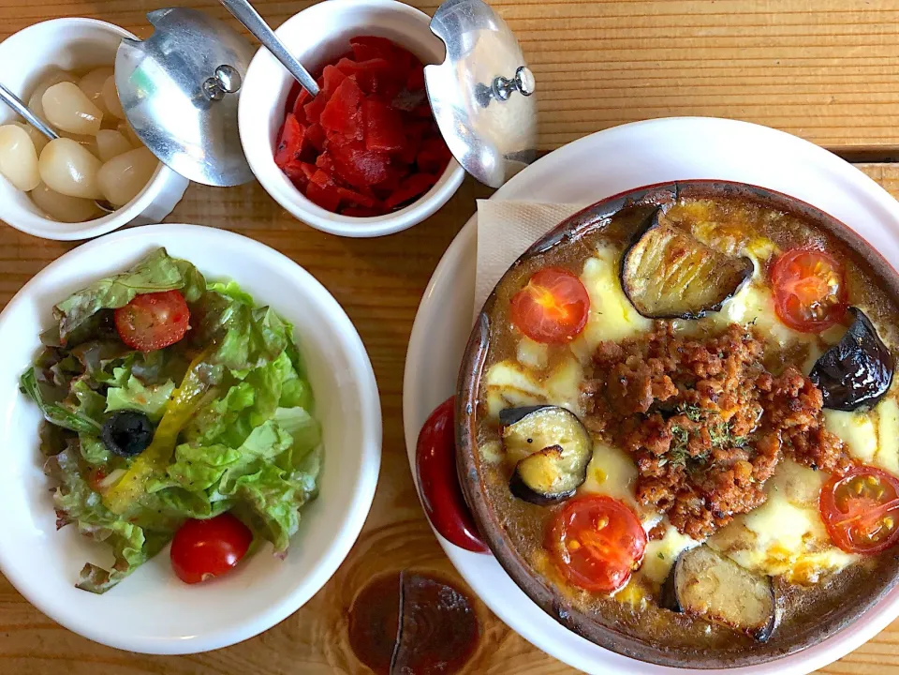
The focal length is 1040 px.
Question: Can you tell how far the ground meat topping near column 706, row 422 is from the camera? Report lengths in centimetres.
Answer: 34.6 cm

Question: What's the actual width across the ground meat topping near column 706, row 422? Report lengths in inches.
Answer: 3.6 in

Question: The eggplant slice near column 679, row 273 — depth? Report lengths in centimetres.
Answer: 35.1 cm

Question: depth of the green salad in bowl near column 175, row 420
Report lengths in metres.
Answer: 0.380 m

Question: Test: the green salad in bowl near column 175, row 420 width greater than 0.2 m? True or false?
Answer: False

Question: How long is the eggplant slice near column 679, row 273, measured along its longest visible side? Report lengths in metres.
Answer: 0.042 m

